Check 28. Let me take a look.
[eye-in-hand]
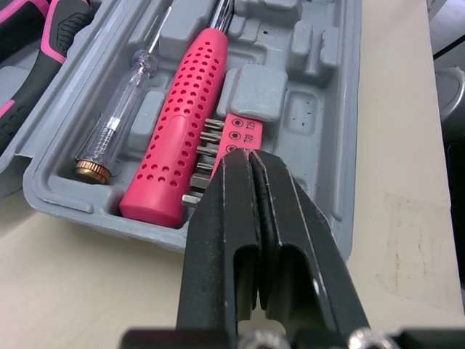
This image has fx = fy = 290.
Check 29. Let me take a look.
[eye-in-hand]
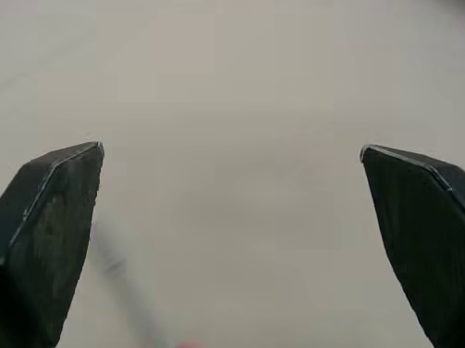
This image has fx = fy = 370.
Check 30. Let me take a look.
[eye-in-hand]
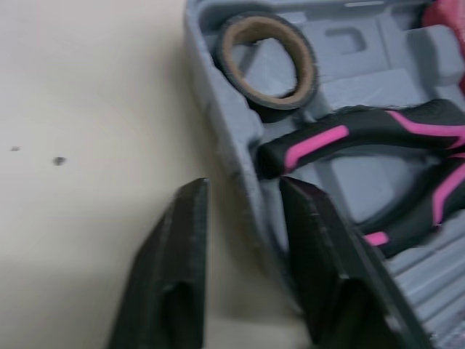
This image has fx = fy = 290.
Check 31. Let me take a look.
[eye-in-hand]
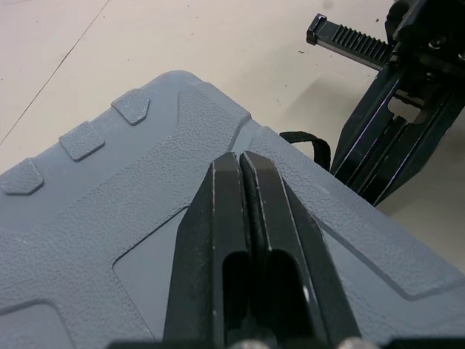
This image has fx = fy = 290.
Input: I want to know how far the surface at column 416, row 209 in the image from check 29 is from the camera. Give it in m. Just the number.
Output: 0.075
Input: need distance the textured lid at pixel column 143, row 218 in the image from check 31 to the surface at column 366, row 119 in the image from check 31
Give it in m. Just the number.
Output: 0.093
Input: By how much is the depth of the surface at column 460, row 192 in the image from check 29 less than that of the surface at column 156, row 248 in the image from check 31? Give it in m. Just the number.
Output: 0.029
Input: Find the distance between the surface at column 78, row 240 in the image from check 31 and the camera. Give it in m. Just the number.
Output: 0.095
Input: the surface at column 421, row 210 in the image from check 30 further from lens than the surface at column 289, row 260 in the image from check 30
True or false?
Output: True
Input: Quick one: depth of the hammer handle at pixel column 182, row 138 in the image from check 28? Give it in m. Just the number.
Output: 0.114
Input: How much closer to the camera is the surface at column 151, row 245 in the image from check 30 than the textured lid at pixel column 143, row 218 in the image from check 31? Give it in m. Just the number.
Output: 0.034
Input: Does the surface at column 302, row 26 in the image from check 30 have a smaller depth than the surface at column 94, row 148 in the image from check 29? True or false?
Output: False
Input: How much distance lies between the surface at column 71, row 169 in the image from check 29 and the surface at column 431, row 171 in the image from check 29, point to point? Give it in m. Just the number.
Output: 0.072
